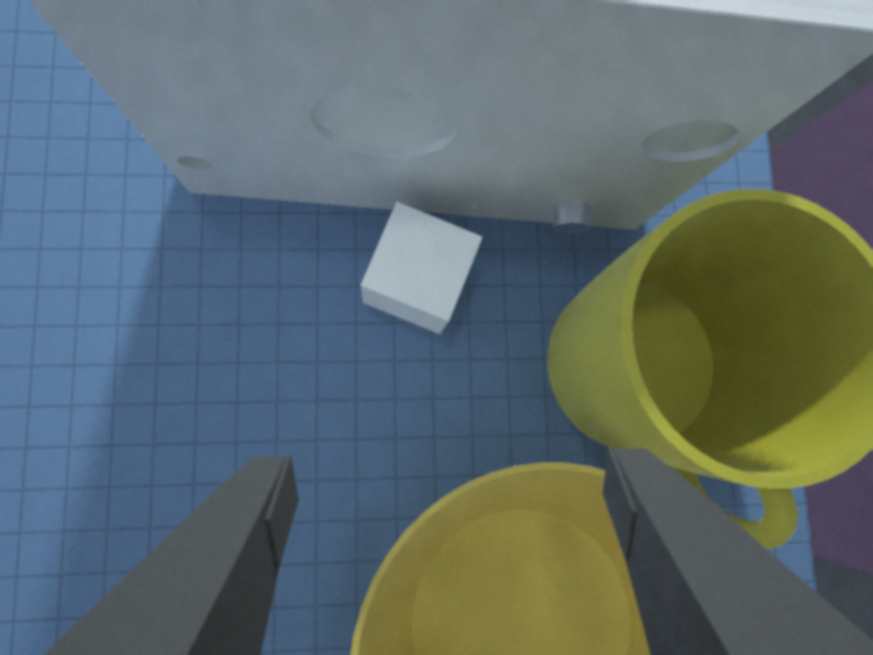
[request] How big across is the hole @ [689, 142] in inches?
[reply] approximately 1.2 inches
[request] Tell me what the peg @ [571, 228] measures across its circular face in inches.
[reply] approximately 0.7 inches
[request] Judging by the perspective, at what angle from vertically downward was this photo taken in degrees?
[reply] approximately 10°
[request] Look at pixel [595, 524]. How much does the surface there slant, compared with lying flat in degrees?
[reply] approximately 65°
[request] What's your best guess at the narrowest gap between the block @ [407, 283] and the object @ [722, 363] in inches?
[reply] approximately 1.9 inches
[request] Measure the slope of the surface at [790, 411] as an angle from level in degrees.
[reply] approximately 87°
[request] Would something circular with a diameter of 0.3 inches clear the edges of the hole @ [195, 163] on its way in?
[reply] yes
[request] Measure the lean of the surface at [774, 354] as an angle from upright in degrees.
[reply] approximately 3°
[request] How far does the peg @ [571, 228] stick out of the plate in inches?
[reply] approximately 0.4 inches
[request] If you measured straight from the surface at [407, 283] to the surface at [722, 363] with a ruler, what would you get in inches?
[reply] approximately 6.1 inches
